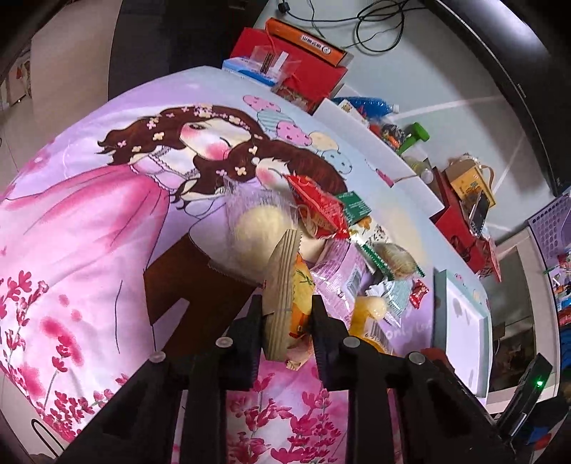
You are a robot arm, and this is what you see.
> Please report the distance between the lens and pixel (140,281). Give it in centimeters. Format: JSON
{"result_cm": 14.3}
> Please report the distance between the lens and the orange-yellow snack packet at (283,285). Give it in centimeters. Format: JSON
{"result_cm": 10.0}
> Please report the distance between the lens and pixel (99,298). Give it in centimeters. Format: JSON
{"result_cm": 12.0}
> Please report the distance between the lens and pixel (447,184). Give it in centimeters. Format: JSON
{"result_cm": 60.4}
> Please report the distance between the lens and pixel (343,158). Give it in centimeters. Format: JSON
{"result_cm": 35.7}
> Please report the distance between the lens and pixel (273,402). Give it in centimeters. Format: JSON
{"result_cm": 14.7}
